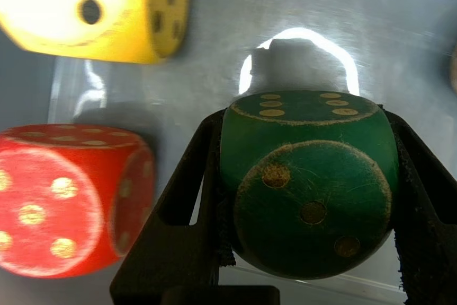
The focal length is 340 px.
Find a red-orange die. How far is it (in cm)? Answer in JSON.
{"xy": [57, 193], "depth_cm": 11.4}
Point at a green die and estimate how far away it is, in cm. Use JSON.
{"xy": [309, 157], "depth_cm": 7.4}
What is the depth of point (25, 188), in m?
0.114
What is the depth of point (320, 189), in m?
0.075
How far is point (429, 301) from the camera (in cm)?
7.0
